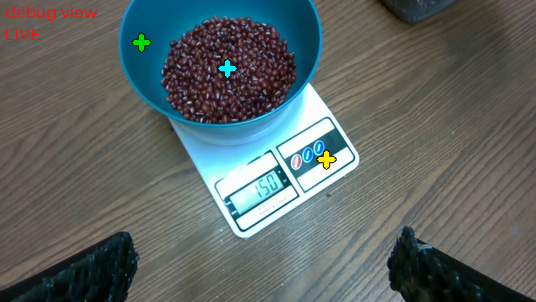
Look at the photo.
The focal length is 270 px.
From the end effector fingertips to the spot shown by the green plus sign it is 228 millimetres.
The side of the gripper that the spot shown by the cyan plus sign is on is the left.
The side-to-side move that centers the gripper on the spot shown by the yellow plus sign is 61 millimetres to the right.
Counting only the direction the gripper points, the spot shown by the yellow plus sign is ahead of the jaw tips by 182 millimetres.
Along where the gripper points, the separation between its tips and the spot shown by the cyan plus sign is 208 millimetres.
